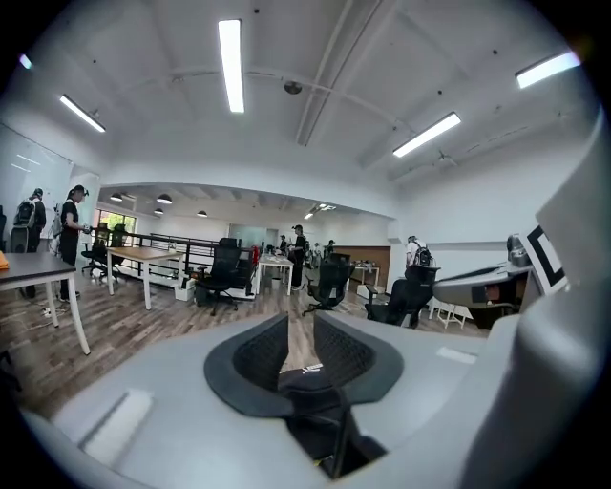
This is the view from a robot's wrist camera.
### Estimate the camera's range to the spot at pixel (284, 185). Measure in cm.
286.8

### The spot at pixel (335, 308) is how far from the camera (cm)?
273.2

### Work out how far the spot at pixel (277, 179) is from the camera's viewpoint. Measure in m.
2.836

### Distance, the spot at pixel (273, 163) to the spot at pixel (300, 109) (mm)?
1225

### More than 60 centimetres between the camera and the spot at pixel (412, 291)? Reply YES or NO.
YES

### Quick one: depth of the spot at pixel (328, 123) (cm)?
238.4

